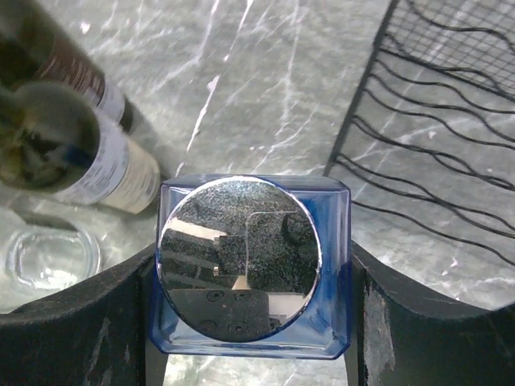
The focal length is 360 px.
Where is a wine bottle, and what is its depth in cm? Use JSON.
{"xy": [54, 149], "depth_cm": 21.2}
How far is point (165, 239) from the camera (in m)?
0.09
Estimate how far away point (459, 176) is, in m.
0.41
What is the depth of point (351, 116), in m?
0.42
